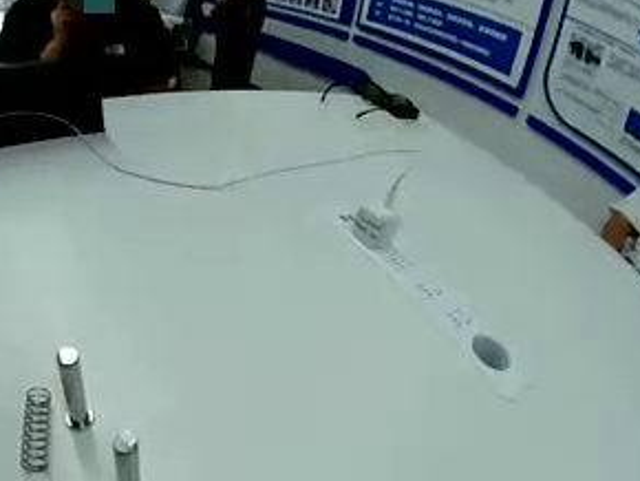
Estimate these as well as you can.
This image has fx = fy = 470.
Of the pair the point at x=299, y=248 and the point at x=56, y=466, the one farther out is the point at x=299, y=248.
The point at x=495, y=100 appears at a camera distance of 2.138 meters.
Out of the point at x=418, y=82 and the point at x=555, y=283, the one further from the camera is the point at x=418, y=82.
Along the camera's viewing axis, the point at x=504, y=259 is 0.559 meters out.
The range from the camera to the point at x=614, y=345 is 0.488 meters.
